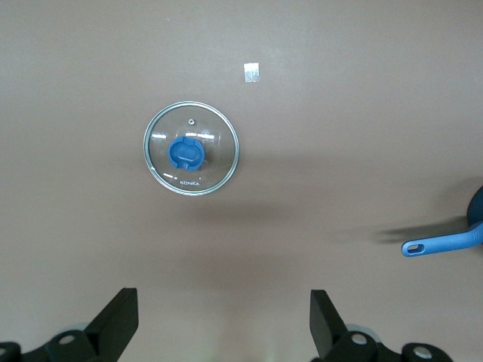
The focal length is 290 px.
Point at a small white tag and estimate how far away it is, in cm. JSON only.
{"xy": [253, 73], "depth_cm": 50.1}
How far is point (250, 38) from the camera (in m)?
0.49
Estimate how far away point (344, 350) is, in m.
0.10
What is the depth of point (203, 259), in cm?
59.3
